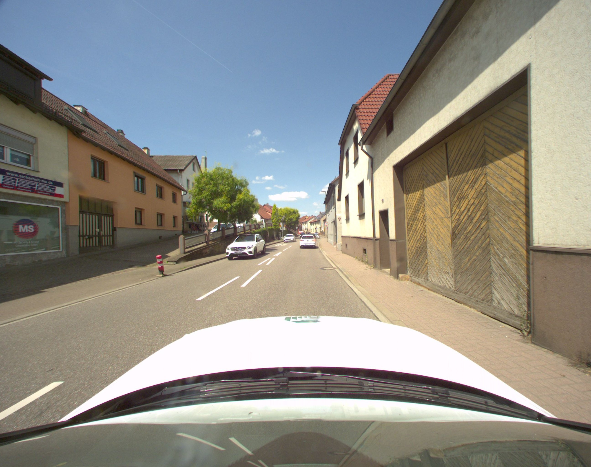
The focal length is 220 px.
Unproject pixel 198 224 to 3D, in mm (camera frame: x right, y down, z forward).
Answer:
(-14764, -1078, 32331)

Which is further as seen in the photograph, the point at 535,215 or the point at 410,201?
the point at 410,201

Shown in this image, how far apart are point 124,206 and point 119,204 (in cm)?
51

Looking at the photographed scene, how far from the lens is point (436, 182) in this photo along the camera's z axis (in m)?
5.11

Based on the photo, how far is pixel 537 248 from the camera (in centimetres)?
264

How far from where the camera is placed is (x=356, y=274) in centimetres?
770

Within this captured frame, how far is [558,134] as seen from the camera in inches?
94.5

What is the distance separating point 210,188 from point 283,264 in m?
9.95

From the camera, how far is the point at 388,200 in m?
7.13

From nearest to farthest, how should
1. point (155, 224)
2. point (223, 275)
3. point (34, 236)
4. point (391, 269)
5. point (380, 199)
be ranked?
point (391, 269)
point (380, 199)
point (223, 275)
point (34, 236)
point (155, 224)

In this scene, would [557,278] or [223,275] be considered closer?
[557,278]

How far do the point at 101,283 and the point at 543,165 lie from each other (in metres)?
11.2

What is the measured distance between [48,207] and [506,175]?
687 inches

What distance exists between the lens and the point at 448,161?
4670mm

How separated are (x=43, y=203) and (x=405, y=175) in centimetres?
1552

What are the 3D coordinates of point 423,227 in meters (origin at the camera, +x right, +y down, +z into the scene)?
(3.21, -0.13, 5.72)

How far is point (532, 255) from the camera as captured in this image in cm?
271

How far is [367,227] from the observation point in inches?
381

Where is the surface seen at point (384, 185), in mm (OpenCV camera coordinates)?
(2849, -1548, 7382)

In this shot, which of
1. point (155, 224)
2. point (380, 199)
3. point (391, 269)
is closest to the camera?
point (391, 269)

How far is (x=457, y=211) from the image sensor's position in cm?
446

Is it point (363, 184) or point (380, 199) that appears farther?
point (363, 184)

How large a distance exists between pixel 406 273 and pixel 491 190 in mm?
3561
